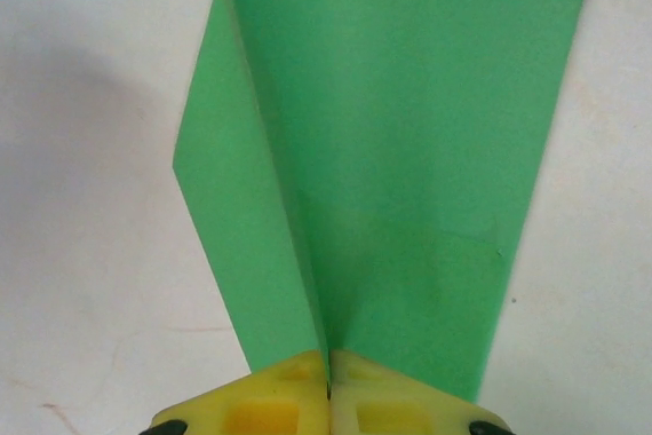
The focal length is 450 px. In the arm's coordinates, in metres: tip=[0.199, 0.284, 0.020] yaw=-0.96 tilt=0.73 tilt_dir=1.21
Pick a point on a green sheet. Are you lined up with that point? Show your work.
Green sheet: pixel (376, 80)
Spot straight below the gripper: (349, 363)
Gap right in the picture ≈ 0.008 m
Gap up in the picture ≈ 0.065 m
Picture right, in the arm's axes = (cos(yaw), sin(yaw)) = (cos(-0.96), sin(-0.96)) = (0.574, -0.819)
Picture up, in the arm's axes = (-sin(yaw), cos(yaw)) = (0.819, 0.574)
Move = gap right · picture right + gap up · picture up = 0.008 · (0.574, -0.819) + 0.065 · (0.819, 0.574) = (0.058, 0.031) m
New position = tip + move = (0.199, 0.284) + (0.058, 0.031) = (0.257, 0.315) m
Length of the move = √(0.058² + 0.031²) = 0.066 m
Lined up (within 0.02 m)? 0.066 ≥ 0.02, so no
